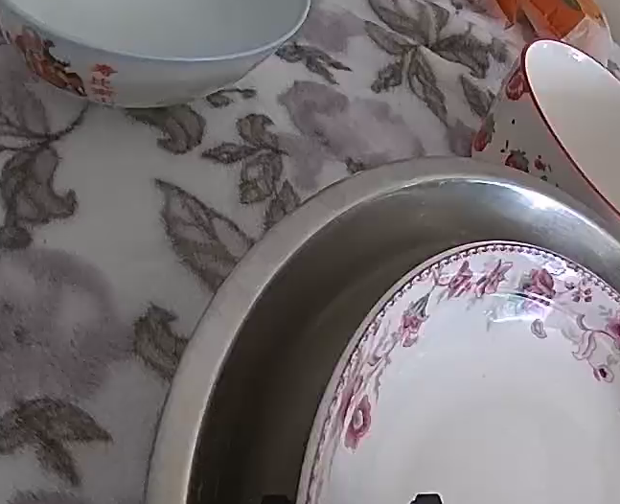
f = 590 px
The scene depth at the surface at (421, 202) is 6.3 inches.
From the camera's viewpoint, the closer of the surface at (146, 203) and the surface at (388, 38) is the surface at (146, 203).
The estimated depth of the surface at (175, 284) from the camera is 7.1 inches.
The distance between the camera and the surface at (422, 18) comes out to 11.8 inches.
